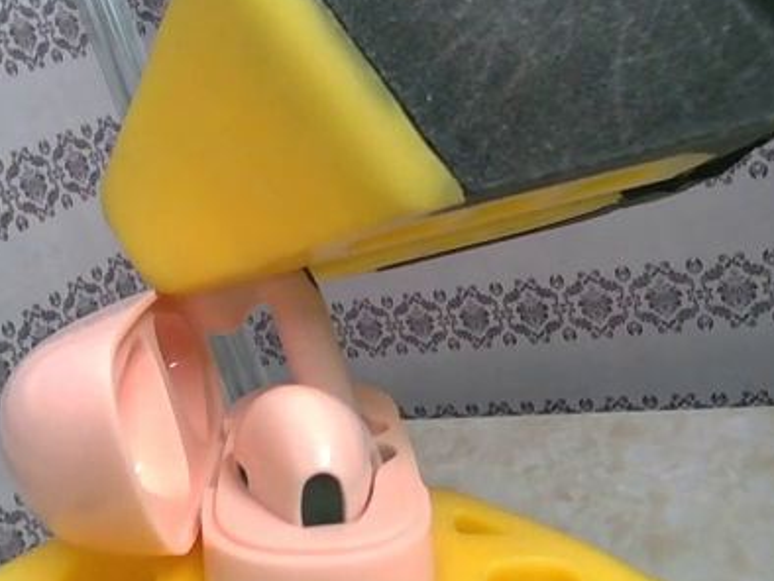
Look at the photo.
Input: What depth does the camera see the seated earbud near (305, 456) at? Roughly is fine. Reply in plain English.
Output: The camera is 65 mm from the seated earbud near (305, 456).
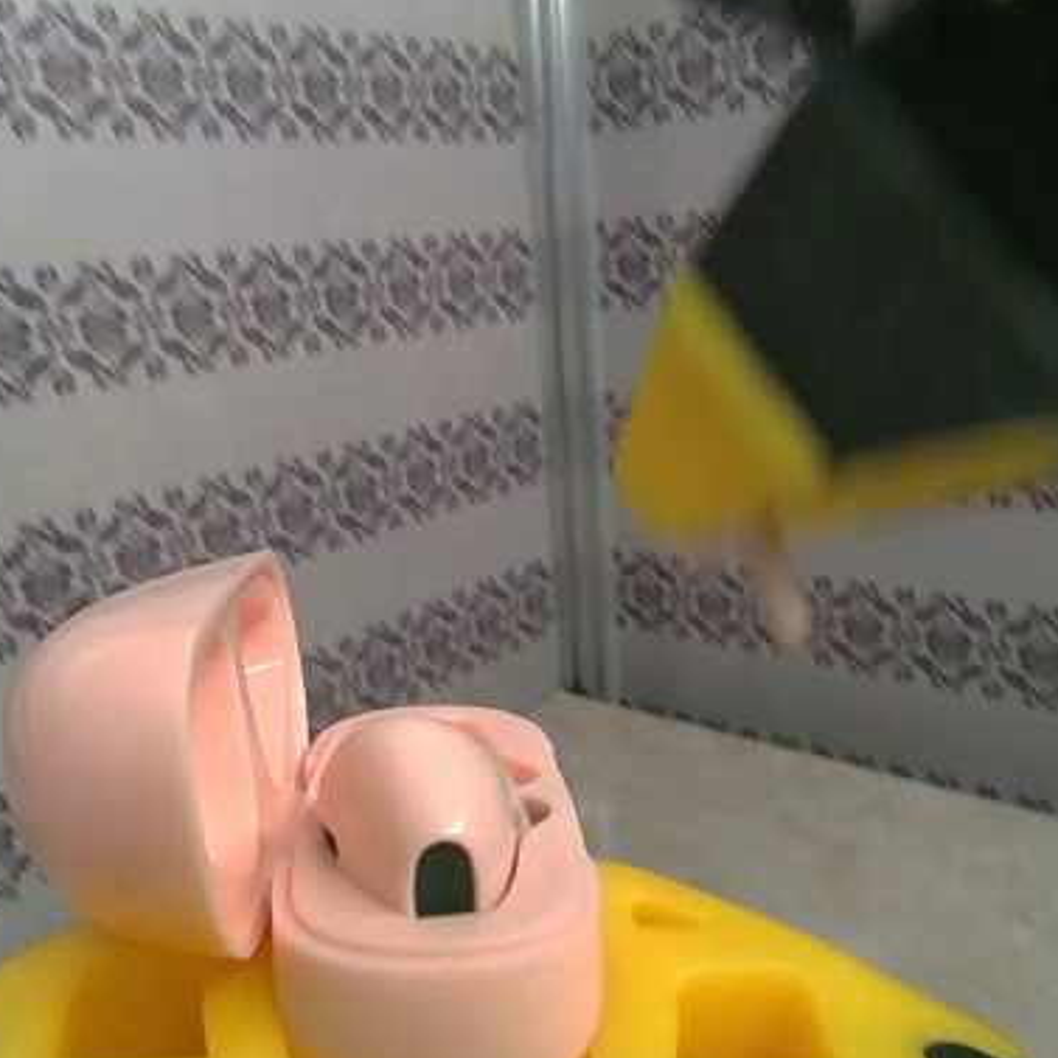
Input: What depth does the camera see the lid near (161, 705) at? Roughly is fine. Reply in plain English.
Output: The camera is 64 mm from the lid near (161, 705).
